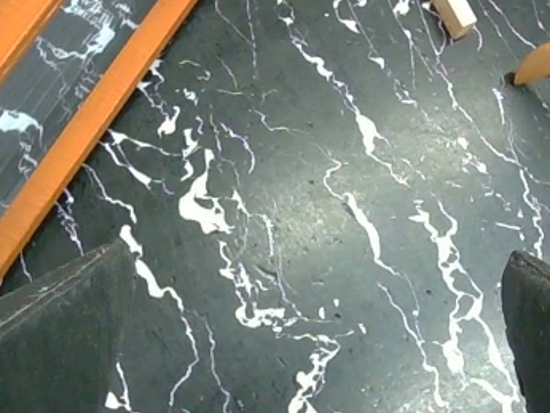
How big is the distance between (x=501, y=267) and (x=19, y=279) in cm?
32.0

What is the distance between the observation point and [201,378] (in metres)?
0.409

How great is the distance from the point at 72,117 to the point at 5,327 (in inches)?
13.99

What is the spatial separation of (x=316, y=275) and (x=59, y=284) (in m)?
0.312

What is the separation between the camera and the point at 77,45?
438 mm

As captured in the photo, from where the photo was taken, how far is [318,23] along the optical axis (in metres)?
0.446

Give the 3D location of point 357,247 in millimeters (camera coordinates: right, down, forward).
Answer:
(56, 28, 423)

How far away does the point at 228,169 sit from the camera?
1.408 feet

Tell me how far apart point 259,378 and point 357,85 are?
211 mm

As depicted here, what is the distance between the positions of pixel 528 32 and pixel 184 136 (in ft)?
0.866

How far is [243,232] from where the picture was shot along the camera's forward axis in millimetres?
423

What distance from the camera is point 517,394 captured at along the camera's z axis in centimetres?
41.0

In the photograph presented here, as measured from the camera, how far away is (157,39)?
16.42 inches

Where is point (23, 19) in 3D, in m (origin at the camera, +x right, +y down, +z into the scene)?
(-0.109, -0.081, 0.275)

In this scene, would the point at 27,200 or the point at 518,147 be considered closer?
the point at 27,200

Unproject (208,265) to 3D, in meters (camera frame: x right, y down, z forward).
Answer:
(-0.044, 0.039, 0.420)

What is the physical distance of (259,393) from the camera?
40.8 centimetres

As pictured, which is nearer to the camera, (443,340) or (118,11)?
(443,340)

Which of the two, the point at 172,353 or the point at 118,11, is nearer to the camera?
the point at 172,353

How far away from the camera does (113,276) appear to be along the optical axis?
0.463 feet

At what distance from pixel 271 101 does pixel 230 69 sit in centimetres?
3.7
